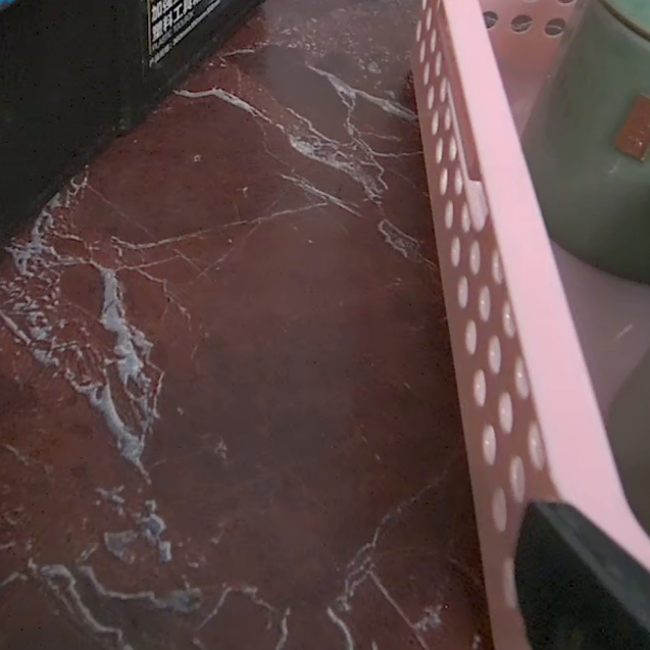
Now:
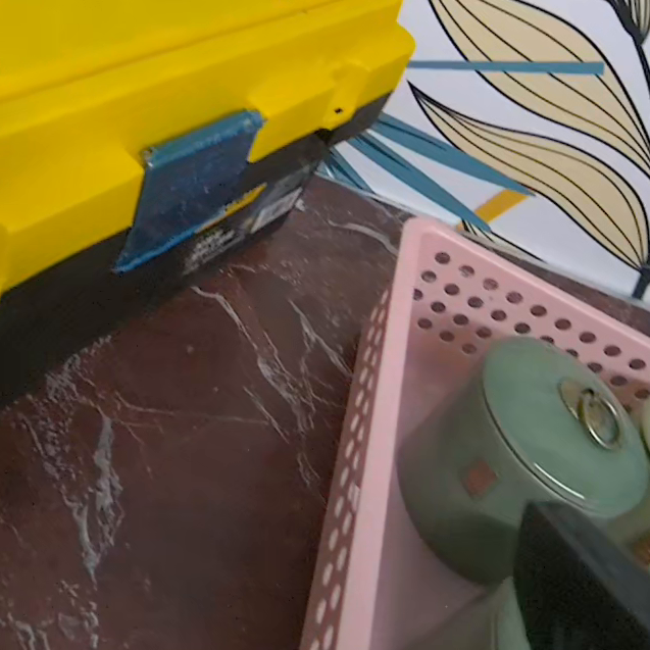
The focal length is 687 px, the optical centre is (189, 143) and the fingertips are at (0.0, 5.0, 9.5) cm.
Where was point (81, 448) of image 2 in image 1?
[81, 317]
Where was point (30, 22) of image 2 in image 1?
out of view
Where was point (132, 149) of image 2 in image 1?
out of view
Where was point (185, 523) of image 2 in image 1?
[253, 356]
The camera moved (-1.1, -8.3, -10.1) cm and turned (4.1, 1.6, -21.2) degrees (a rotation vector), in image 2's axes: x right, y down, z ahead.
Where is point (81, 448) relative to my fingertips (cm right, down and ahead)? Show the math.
Same point in image 1: (81, 317)
Lens distortion: small, but non-square pixels can throw off triangulation
Depth by eye ≈ 32.4 cm
Right of the camera ≈ -5.1 cm
Down from the camera ≈ 13.5 cm
Offset = (right, down, depth) − fingertips = (-5.1, 13.5, 32.4) − (0.0, 5.0, 9.5) = (-5.1, 8.5, 22.9) cm
Between the fingers? no
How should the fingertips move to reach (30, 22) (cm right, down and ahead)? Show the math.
Same point in image 1: out of view, so can't triangulate
Depth by eye ≈ 23.4 cm
Right of the camera ≈ -5.4 cm
Down from the camera ≈ -3.8 cm
Offset = (right, down, depth) − fingertips = (-5.4, -3.8, 23.4) − (0.0, 5.0, 9.5) = (-5.4, -8.8, 13.9) cm
Between the fingers? no
